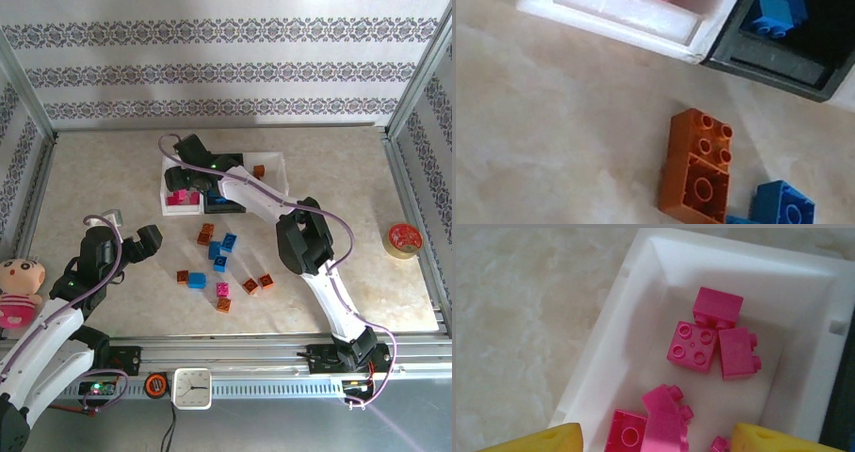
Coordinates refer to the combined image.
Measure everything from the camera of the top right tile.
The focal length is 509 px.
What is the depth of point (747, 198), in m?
0.32
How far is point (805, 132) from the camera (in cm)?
38.2
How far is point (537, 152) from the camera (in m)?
0.26
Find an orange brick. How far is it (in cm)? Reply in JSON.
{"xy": [698, 162], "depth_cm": 28.2}
